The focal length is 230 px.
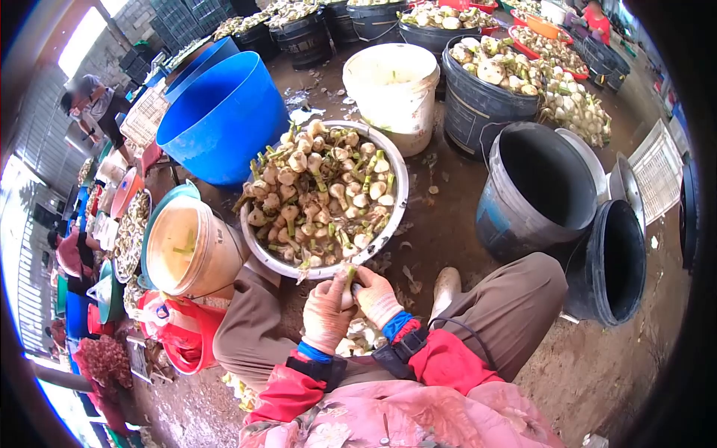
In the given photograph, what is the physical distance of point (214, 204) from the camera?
1102 mm

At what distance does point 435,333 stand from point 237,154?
83.3cm

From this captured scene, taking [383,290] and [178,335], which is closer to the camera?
[383,290]

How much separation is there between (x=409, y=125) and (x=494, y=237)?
0.452m

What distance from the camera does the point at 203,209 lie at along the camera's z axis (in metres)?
0.548

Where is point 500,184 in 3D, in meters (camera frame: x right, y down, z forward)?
(0.332, -0.075, 0.419)

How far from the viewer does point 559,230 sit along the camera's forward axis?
33.3cm

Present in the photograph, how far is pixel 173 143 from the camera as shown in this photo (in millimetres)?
623

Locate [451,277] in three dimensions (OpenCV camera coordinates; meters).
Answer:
(0.306, 0.177, 0.626)

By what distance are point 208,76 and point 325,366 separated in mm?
1231

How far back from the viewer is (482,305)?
0.306 metres

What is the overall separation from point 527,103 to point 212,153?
1061mm

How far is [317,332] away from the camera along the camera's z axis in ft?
1.152

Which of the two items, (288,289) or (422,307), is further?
(288,289)

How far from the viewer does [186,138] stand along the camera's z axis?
1.996 ft

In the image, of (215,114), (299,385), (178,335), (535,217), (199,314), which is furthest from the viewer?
(215,114)

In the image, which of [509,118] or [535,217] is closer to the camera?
[535,217]

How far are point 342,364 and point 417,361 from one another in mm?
135

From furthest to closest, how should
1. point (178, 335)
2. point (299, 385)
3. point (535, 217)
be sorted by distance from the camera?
1. point (178, 335)
2. point (535, 217)
3. point (299, 385)

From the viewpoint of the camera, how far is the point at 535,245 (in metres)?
0.420

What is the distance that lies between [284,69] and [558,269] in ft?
6.069

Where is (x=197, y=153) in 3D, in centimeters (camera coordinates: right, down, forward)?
(-56.5, -24.3, 69.1)

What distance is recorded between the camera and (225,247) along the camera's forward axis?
1.974 feet
